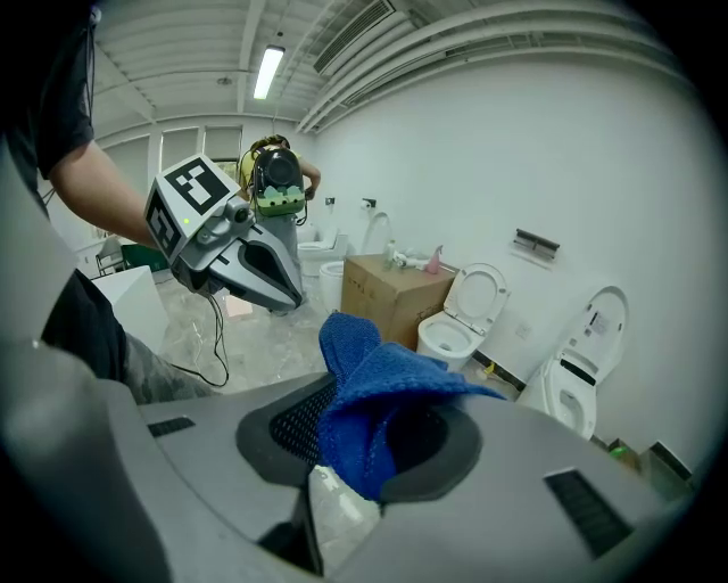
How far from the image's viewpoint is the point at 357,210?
2.352 metres

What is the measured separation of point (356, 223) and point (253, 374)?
220.4cm

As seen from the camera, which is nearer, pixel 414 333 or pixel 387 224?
pixel 414 333

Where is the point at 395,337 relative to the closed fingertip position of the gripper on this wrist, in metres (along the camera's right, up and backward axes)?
(0.204, -0.237, -0.925)

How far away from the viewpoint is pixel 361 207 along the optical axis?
2121 mm

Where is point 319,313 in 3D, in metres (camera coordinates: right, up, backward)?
(-0.445, -0.232, -1.693)

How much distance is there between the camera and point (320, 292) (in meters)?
2.058

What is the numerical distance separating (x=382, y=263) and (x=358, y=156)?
1952 mm

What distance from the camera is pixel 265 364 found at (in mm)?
1066

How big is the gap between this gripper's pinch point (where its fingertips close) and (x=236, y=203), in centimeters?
20.1

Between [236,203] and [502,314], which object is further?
[502,314]

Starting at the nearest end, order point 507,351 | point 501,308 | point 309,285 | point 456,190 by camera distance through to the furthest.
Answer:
point 501,308, point 507,351, point 456,190, point 309,285

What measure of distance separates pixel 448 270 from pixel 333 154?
2890 millimetres

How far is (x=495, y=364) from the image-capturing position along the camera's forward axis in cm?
118.3

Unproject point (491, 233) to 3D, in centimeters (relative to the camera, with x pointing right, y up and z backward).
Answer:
(96.5, 42.5, -108.5)

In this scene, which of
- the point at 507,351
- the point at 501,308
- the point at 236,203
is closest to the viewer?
the point at 236,203

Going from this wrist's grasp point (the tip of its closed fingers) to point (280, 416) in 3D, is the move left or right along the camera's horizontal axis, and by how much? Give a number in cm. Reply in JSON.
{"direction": "left", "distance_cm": 2.7}

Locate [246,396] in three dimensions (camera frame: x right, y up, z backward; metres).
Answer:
(-0.052, -0.047, -0.061)

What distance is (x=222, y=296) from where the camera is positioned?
1.647 meters

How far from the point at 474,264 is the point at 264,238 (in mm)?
1191

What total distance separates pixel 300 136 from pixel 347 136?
1505 mm

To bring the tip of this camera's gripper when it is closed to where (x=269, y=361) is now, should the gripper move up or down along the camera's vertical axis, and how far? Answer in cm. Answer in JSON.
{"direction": "down", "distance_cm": 45.7}

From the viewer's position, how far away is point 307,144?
300.1 cm

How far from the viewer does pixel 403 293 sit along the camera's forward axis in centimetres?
87.1

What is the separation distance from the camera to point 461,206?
1232 mm

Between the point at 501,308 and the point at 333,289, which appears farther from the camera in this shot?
the point at 333,289

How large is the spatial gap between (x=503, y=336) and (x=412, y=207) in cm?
144.4
